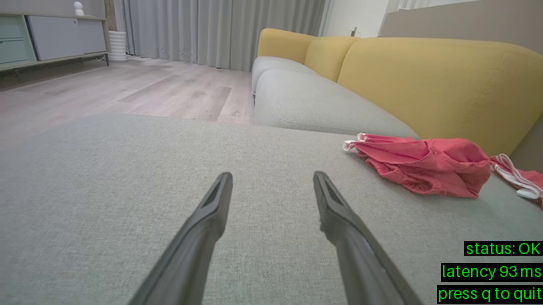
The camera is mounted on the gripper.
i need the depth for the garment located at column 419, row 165 around 278 millimeters
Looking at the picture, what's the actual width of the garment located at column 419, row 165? around 75 millimeters
